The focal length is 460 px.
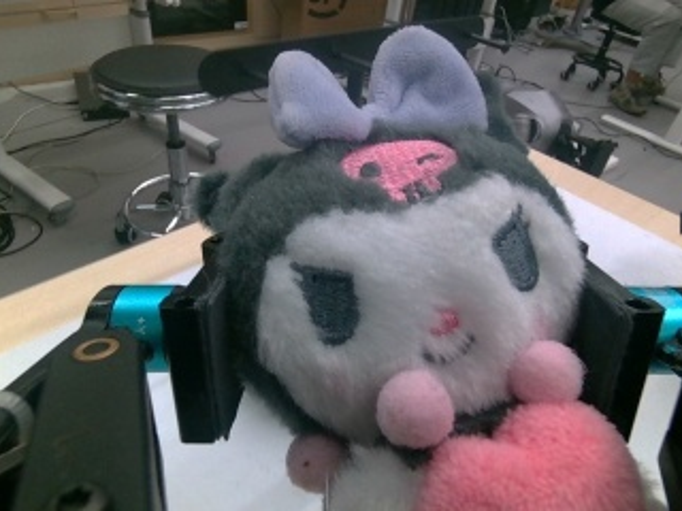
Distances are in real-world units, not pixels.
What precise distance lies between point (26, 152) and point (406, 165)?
1965 mm

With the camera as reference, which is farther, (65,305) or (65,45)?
(65,45)

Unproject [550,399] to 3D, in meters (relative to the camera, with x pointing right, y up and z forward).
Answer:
(0.033, -0.022, 0.071)

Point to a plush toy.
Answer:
(397, 288)

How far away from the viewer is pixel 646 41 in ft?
8.790

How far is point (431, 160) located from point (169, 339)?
0.055 meters

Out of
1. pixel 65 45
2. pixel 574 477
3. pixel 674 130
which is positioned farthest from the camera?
pixel 674 130

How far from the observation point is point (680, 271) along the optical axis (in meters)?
0.464

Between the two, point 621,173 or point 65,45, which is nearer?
point 65,45

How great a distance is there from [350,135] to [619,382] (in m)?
0.064

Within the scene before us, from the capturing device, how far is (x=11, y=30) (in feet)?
4.557

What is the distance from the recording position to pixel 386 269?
0.240 ft

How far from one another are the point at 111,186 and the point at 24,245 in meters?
0.349

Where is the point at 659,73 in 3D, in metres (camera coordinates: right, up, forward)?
(2.011, 1.151, 2.867)

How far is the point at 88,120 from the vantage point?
1.886 meters

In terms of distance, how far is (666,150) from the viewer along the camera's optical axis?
2388 millimetres

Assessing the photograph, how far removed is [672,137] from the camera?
7.721 feet

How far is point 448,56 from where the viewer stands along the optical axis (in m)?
0.093
